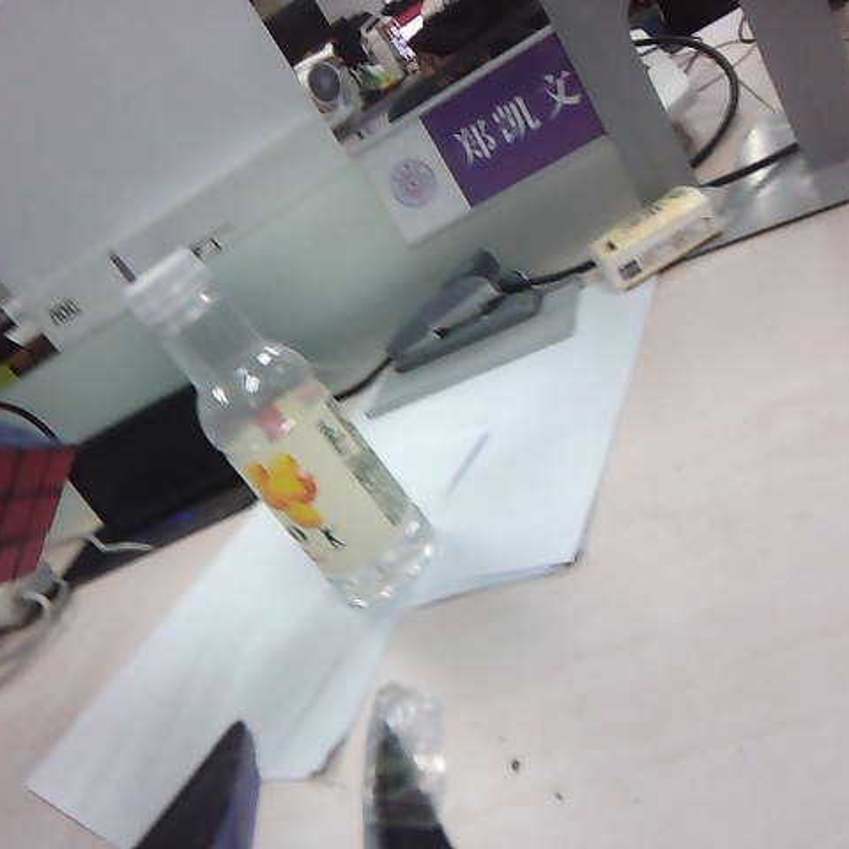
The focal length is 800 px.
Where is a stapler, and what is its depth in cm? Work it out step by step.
Pixel: (474, 305)
Edge pixels: (406, 371), (517, 274)
Apparent span = √((517 − 406)² + (371 − 274)²) = 147 px
Actual span ≈ 12.0 cm
Distance = focal length × actual span / apparent span = 800 × 12.0 / 147 = 65.3 cm
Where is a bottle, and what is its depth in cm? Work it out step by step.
Pixel: (282, 432)
Edge pixels: (149, 271), (408, 578)
Apparent span = √((408 − 149)² + (578 − 271)²) = 402 px
Actual span ≈ 20.2 cm
Distance = focal length × actual span / apparent span = 800 × 20.2 / 402 = 40.2 cm
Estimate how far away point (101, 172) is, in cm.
86.4
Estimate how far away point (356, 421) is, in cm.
66.4
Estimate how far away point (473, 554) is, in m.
0.418
